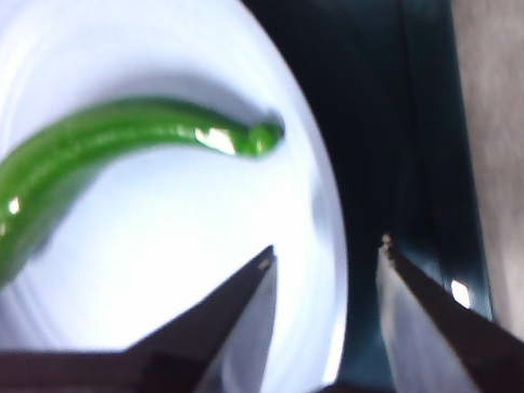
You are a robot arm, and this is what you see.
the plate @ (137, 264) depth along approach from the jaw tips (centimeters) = 5.8
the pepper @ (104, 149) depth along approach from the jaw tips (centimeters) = 4.5
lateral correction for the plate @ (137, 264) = left
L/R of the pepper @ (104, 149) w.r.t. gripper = left
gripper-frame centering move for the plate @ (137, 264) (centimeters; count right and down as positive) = (-7.5, 3.2)
